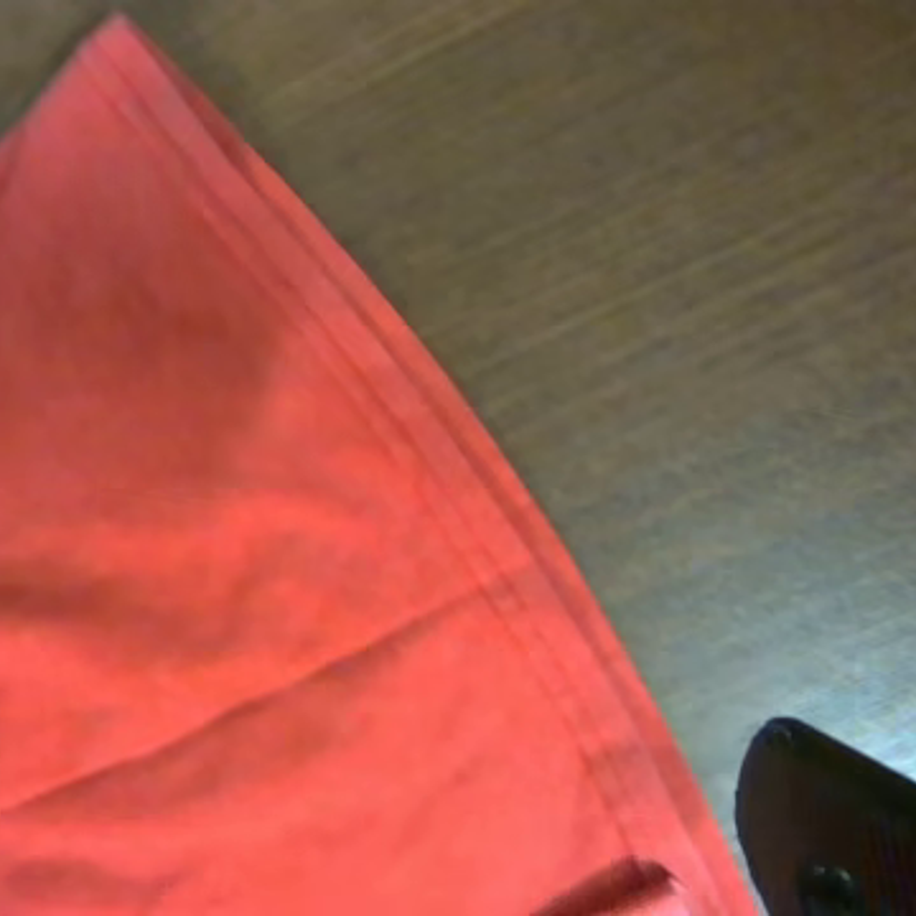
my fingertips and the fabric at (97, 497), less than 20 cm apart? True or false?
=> True
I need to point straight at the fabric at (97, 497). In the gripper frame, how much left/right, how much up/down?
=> Left: 6.7 cm, then down: 2.5 cm
